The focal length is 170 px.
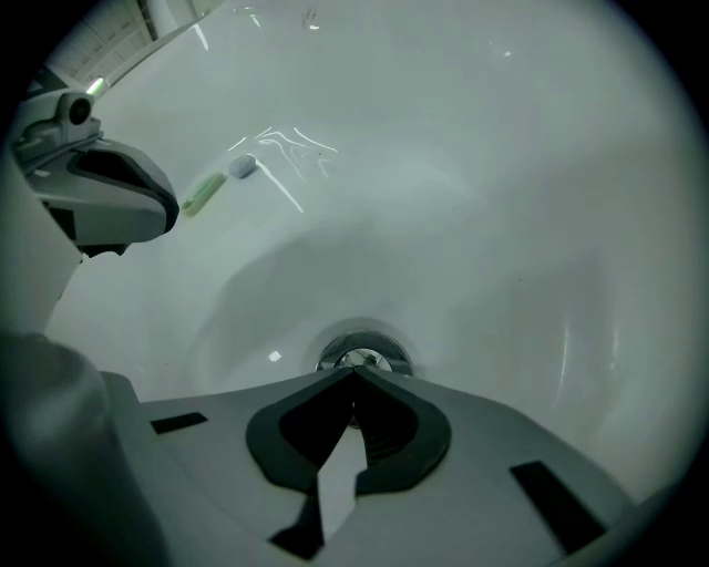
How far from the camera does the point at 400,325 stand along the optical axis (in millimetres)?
125

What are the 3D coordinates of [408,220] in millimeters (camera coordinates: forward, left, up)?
(149, -50, 59)

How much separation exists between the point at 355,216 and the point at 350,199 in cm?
2.5

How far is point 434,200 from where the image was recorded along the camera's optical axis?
14.5 cm

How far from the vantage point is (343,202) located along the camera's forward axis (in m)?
0.176

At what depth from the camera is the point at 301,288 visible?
0.510ft

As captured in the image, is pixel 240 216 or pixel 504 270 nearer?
pixel 504 270

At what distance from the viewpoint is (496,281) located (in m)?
0.116

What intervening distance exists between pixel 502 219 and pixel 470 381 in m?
0.150

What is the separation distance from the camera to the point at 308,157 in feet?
0.722

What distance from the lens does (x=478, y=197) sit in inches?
5.43

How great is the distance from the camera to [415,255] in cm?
13.7

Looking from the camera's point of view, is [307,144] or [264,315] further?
[307,144]

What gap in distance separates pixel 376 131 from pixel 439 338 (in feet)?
0.888

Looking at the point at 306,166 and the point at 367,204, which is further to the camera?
the point at 306,166

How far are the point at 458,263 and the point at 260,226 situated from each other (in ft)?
0.744

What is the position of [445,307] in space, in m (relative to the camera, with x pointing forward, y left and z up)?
(0.118, -0.069, -0.018)

